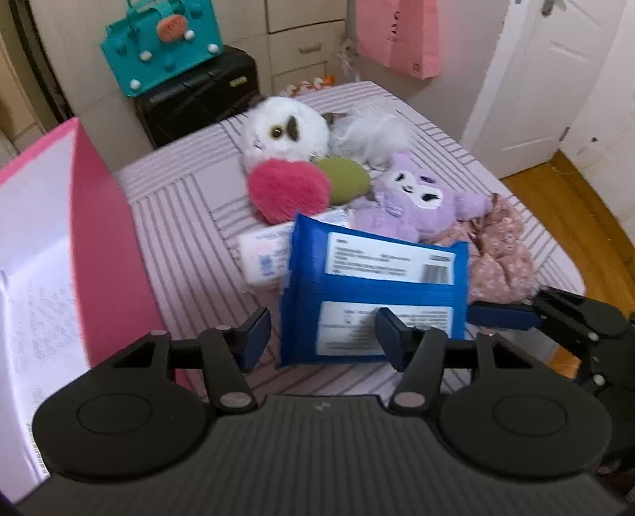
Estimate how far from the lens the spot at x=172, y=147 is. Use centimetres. Looks like 29.2 cm.
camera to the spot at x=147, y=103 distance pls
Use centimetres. 60.0 cm or so.
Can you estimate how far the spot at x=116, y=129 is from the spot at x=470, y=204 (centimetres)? My estimate is 102.3 cm.
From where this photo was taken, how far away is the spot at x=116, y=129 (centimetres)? Maybe 75.3 cm.
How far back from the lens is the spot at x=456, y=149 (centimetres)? Close to 30.4 cm.
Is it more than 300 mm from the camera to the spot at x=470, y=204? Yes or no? No
